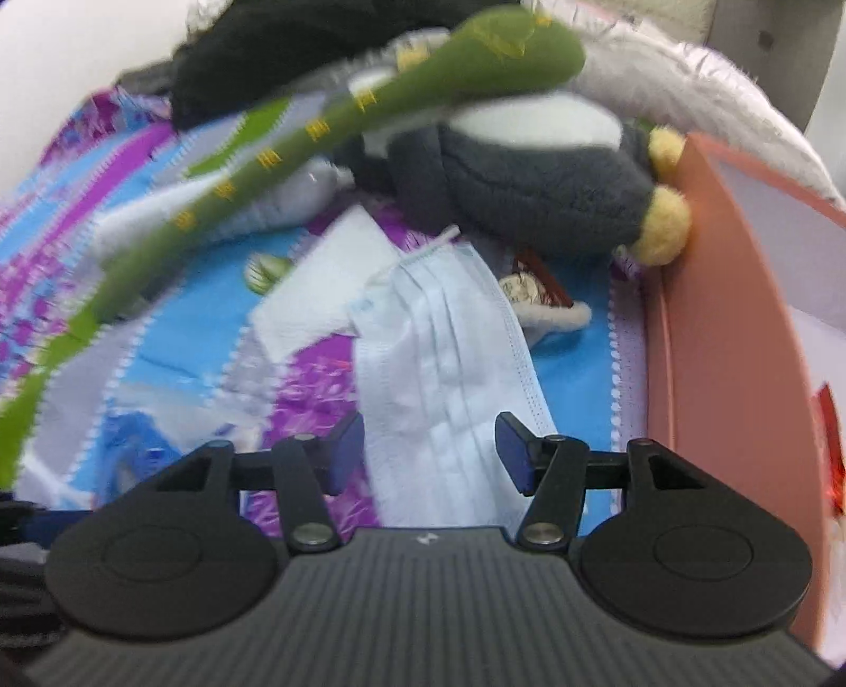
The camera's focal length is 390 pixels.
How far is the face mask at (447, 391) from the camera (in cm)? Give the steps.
Actual span ≈ 9.0 cm
Edges: (359, 402), (536, 380)
Span in the image = √((536 − 359)² + (402 − 380)²) = 178 px
Distance from the camera = focal length × actual span / span in the image = 390 × 9.0 / 178 = 19.7 cm
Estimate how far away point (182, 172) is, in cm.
34.5
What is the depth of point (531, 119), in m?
0.23
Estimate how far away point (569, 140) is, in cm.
21.6
